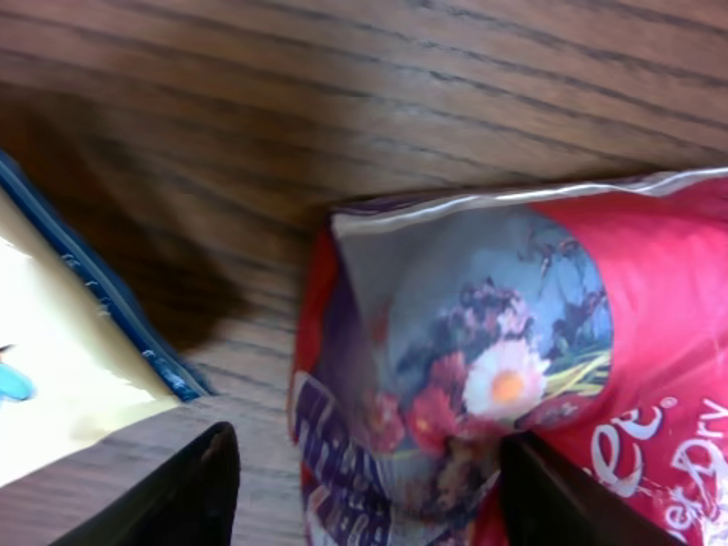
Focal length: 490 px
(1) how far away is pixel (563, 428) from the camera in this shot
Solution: 8.8 cm
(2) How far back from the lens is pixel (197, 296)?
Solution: 11.8 cm
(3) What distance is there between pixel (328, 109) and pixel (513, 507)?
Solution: 8.8 cm
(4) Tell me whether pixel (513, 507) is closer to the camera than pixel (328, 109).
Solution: yes
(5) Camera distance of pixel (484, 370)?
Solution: 7.8 cm
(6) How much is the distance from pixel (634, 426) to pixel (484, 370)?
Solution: 3.6 cm
